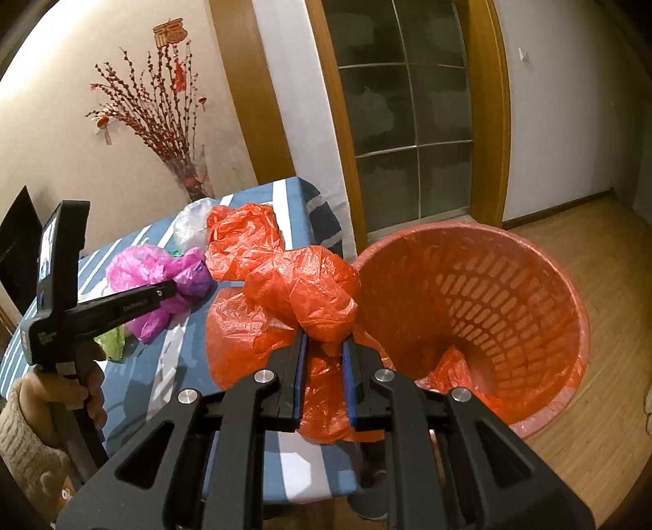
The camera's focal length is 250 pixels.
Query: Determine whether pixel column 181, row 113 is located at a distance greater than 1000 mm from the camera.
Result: Nope
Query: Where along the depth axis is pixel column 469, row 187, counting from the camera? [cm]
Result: 150.5 cm
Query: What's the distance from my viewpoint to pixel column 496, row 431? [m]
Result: 0.046 m
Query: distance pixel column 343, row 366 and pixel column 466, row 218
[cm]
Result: 184.2 cm
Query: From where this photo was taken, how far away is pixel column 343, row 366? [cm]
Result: 9.1 cm
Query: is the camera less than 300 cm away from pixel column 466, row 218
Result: Yep
